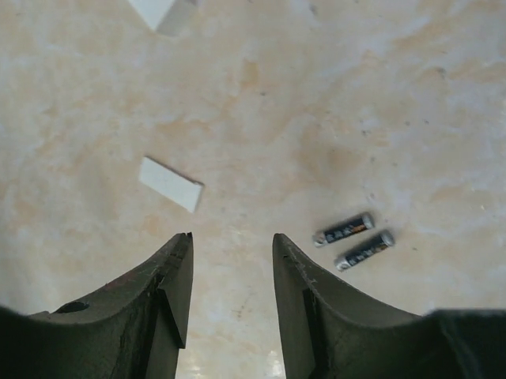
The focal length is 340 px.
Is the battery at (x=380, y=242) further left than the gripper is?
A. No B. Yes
A
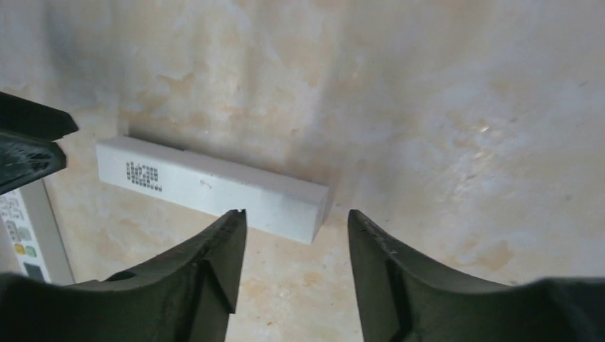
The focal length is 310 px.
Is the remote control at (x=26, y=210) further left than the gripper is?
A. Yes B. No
A
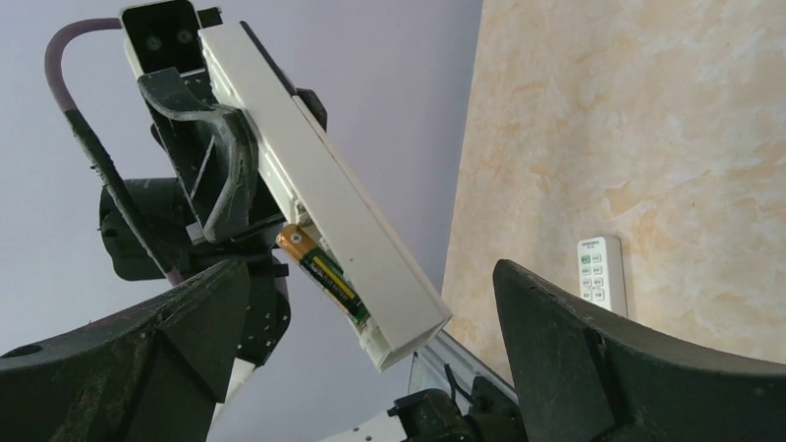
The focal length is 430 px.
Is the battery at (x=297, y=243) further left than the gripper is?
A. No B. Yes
B
